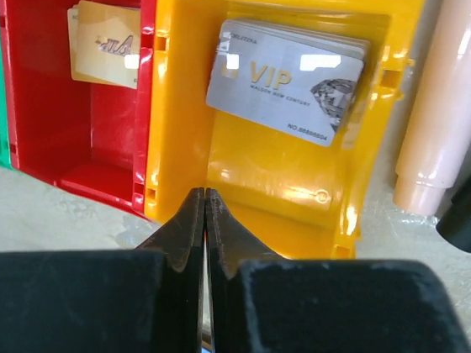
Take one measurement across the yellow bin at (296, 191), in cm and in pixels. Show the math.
Physical size ≈ 11.8 cm
Edge pixels: (152, 109), (385, 125)
Apparent size = √((385 - 152)² + (125 - 109)²) = 234 px
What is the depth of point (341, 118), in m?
0.20
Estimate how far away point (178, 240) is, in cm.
8.6
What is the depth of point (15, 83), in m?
0.23
